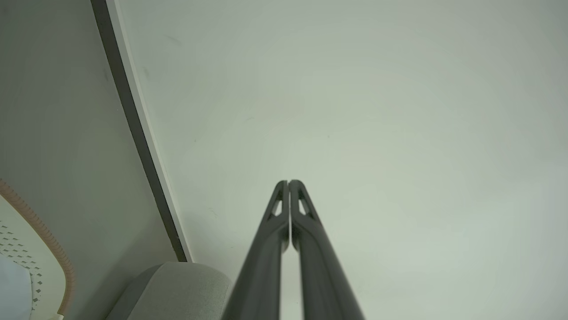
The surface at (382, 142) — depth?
65.6 cm
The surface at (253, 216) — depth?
82.4 cm
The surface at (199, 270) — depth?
64.9 cm
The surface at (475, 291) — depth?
99.9 cm
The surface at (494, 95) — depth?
57.0 cm
